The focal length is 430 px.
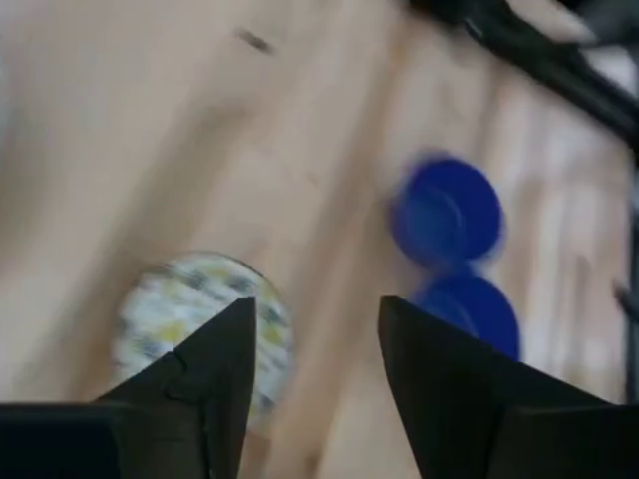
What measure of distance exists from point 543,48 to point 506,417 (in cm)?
67.0

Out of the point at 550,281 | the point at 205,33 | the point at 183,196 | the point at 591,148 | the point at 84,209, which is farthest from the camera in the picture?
the point at 591,148

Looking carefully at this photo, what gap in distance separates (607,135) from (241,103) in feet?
1.80

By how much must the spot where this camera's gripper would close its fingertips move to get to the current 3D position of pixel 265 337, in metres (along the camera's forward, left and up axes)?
(0.209, 0.041, -0.053)

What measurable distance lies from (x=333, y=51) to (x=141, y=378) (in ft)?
1.64

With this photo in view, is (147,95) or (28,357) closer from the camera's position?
(28,357)

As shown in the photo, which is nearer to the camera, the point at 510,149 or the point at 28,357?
the point at 28,357

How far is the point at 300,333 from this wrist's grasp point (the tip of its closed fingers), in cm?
27.7

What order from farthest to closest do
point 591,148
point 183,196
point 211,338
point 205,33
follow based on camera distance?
1. point 591,148
2. point 205,33
3. point 183,196
4. point 211,338

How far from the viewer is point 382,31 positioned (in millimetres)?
543

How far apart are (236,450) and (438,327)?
0.05 metres

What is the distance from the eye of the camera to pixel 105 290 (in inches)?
12.79

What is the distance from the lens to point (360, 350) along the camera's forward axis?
39.7 centimetres

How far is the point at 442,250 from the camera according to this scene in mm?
463

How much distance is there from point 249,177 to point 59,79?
188 millimetres

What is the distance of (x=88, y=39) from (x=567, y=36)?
593 mm

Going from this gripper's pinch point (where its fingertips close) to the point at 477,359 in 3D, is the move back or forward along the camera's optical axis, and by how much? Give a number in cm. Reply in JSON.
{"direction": "back", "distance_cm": 3.6}

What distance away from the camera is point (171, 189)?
14.61 inches

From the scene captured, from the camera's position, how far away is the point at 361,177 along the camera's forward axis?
18.07 inches

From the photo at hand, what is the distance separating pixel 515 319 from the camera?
0.42 meters

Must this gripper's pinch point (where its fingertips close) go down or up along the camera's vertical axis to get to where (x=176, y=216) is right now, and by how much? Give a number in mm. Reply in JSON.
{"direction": "up", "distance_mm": 40}

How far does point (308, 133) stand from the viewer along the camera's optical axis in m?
0.45

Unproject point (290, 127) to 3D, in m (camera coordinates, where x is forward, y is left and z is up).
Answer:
(0.444, 0.031, 0.116)

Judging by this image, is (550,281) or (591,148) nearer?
(550,281)

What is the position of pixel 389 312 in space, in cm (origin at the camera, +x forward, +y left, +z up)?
(10.1, -1.6, -1.7)

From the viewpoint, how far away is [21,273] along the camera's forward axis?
0.30 meters

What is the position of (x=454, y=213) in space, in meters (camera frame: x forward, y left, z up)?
(0.487, -0.147, 0.028)
